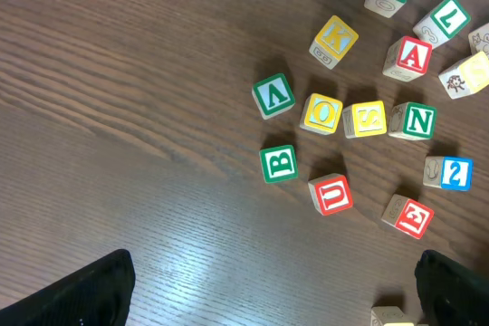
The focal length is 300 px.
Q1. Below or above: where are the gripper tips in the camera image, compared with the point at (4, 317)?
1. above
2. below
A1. 1

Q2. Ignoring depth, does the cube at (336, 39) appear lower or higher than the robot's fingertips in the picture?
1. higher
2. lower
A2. 1

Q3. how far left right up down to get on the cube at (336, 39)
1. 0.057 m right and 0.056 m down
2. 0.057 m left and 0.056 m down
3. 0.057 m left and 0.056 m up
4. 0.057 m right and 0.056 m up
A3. 4

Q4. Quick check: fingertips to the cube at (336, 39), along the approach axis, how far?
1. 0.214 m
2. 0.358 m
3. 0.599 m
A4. 1

